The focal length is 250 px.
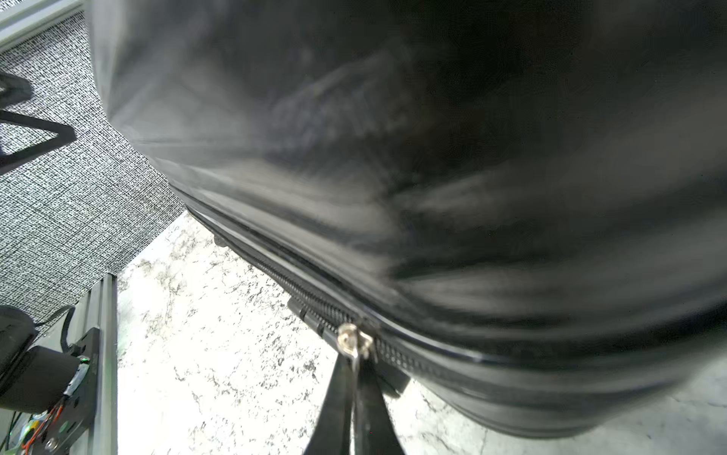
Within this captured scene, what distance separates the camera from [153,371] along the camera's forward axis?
31.0cm

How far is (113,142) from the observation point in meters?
0.526

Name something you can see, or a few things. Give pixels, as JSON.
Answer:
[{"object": "zipper track", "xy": [298, 287]}]

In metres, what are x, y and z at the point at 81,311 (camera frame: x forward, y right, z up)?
(0.519, -0.557, -0.173)

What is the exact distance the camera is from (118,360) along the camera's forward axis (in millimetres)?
361

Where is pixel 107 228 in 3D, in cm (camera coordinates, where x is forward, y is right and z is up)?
(55.6, -54.0, -1.6)

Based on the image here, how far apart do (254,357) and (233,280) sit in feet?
0.440

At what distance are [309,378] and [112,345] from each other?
0.381 m

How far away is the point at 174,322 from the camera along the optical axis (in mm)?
355

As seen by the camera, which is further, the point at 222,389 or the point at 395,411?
the point at 222,389

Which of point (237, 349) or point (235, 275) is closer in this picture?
point (237, 349)

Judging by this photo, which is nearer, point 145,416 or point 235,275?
point 145,416

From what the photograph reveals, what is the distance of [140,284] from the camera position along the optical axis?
49.2 cm

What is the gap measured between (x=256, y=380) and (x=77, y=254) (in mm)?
596

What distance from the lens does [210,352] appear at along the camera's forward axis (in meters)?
0.283

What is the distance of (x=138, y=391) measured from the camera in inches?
11.76

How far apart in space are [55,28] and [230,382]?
65.8cm

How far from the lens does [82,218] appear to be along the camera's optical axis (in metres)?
0.530
